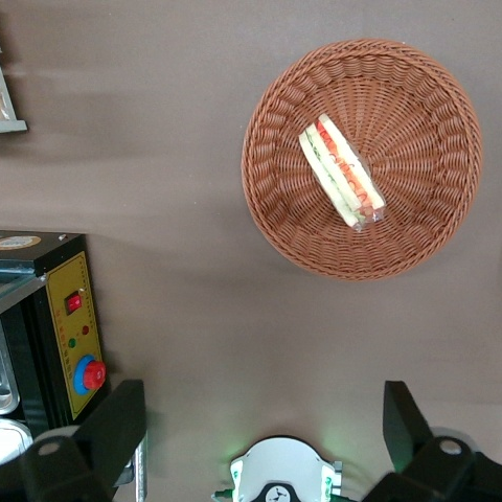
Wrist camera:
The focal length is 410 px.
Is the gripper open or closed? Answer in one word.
Open
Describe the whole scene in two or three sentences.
A round brown wicker basket holding a wrapped sandwich sits on a plain greyish surface. On the left is a black machine with a yellow control panel that has a red switch and a red knob on a blue base. Dark gripper fingers and a white rounded device with greenish lights appear along the bottom edge.
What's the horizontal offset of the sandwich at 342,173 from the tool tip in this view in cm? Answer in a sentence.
The lateral offset of the sandwich at 342,173 from the gripper fingertips is 6.5 centimetres to the right.
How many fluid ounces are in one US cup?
8 fluid ounces
